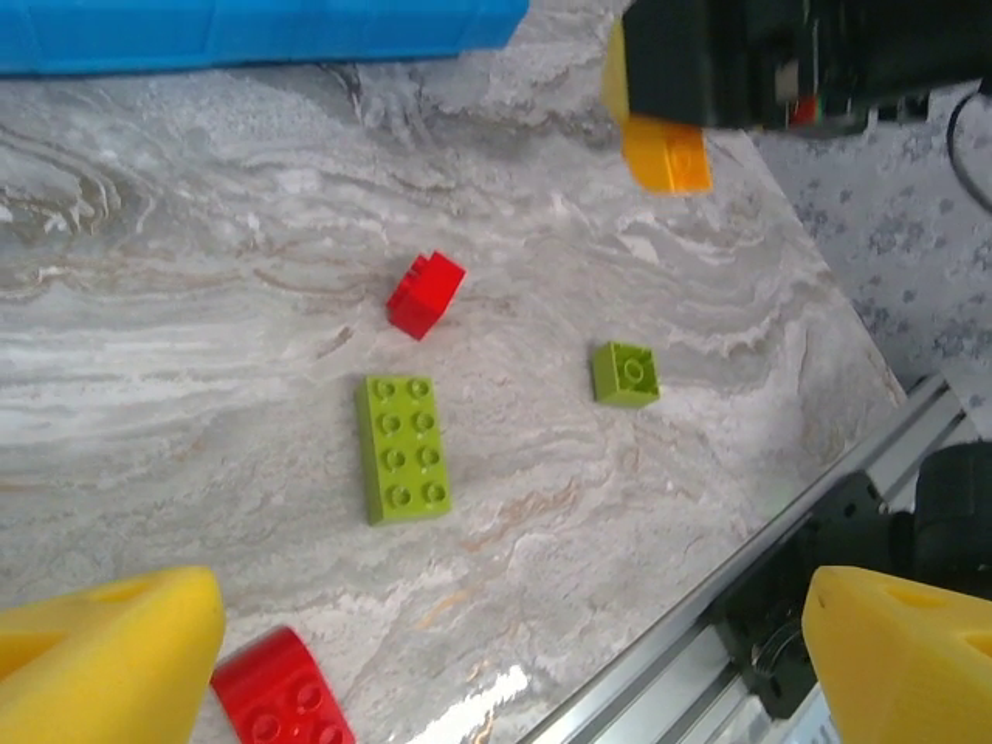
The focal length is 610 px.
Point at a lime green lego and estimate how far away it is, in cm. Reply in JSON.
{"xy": [397, 411], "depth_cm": 27.1}
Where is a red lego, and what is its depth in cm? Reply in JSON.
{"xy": [422, 298], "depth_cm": 28.6}
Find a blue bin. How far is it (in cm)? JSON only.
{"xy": [50, 37], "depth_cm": 23.8}
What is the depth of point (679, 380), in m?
0.396
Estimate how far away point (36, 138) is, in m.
0.258
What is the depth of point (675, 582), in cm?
33.3
